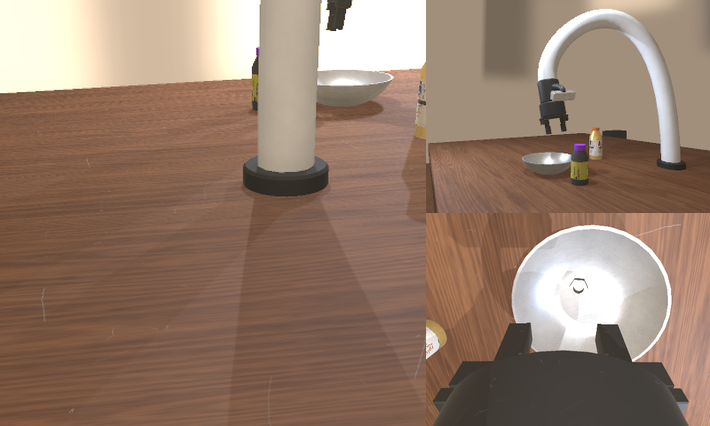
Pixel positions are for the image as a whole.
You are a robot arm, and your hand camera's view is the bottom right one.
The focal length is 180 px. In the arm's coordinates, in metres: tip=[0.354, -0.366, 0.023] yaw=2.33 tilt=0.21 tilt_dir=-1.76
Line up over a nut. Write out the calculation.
Nut: pixel (577, 292)
Where the gripper would land: (576, 282)
Error right in the picture ≈ 0.002 m
Error up in the picture ≈ -0.011 m
Picture right, in the arm's axes = (cos(yaw), sin(yaw)) = (cos(2.33), sin(2.33)) = (-0.688, 0.725)
Picture up, in the arm's axes = (-sin(yaw), cos(yaw)) = (-0.725, -0.688)
Move = error right × picture right + error up × picture up = 0.002 × (-0.688, 0.725) + (-0.011) × (-0.725, -0.688) = (0.007, 0.009) m
Target = tip + move = (0.354, -0.366) + (0.007, 0.009) = (0.361, -0.357) m
Distance to move = √(0.007² + 0.009²) = 0.011 m
Lined up before the move (within 0.02 m)? 0.011 < 0.02, so yes
